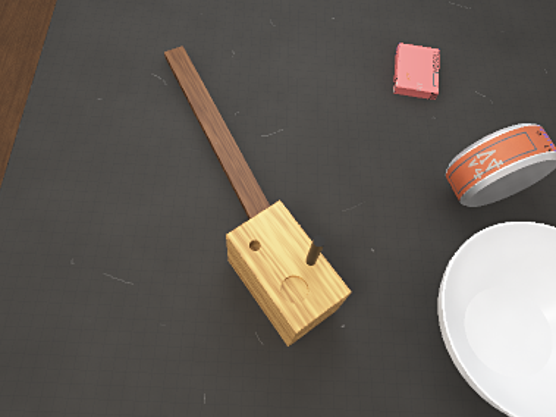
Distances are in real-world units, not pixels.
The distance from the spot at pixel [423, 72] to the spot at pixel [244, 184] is 0.22 meters.
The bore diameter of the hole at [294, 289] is 0.02 meters.
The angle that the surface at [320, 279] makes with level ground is 0°.
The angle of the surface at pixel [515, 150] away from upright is 75°.
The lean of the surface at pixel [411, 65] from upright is 90°.
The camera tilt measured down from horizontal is 67°.
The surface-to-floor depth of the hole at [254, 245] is 0.01 meters.
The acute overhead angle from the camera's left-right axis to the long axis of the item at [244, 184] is 63°.
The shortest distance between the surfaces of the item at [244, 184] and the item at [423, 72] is 0.17 meters.
